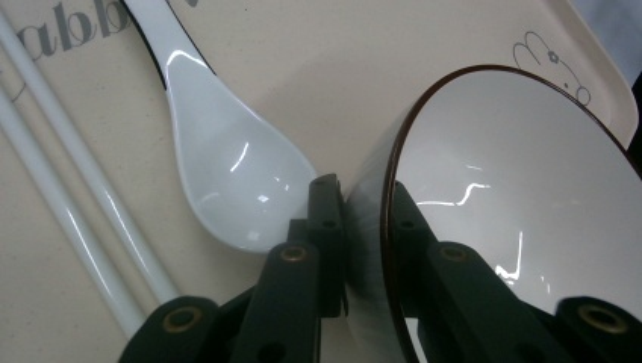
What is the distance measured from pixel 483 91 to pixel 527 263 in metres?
0.094

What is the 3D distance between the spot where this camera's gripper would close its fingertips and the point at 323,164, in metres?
0.033

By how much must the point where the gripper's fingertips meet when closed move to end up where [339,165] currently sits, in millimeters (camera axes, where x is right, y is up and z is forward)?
(-1, 14, 32)

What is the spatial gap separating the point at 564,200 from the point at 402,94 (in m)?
0.096

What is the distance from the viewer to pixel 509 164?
164 mm

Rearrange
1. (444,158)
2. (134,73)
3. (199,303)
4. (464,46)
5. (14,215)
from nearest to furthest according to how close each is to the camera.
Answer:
(199,303)
(14,215)
(134,73)
(444,158)
(464,46)

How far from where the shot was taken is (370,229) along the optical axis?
0.080 meters

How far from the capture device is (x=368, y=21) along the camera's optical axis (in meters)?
0.176

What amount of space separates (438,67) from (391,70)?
35 mm

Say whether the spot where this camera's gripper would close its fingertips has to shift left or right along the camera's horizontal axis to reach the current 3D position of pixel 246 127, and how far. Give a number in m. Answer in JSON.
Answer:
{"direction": "left", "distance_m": 0.037}

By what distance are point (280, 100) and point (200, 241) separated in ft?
0.219

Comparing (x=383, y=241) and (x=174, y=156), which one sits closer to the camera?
(x=383, y=241)

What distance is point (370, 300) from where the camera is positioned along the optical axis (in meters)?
0.078

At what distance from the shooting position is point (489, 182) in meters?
0.166

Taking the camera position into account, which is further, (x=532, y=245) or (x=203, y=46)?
(x=532, y=245)

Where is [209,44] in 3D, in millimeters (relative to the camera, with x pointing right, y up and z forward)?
(-46, 56, 134)

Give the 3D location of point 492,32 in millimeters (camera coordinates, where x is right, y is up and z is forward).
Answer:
(116, 101, 221)

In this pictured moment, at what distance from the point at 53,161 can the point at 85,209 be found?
1.8 centimetres

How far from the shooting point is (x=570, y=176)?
6.26 inches

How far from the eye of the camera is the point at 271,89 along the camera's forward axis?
0.141m

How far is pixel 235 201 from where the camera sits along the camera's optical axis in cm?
11.2

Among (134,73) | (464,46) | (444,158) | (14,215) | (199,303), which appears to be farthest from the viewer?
(464,46)

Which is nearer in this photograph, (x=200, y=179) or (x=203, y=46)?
(x=200, y=179)

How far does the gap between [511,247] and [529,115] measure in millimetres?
67

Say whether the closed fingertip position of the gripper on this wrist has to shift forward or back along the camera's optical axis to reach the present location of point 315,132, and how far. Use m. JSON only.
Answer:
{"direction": "forward", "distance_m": 0.031}

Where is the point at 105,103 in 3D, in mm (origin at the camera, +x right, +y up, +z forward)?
(-75, 27, 113)

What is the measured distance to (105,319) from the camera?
0.321ft
